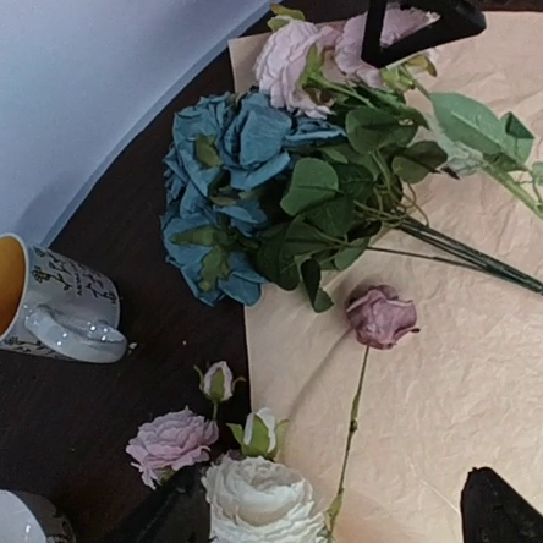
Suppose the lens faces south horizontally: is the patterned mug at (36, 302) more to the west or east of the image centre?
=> east
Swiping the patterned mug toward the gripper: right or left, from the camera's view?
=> right
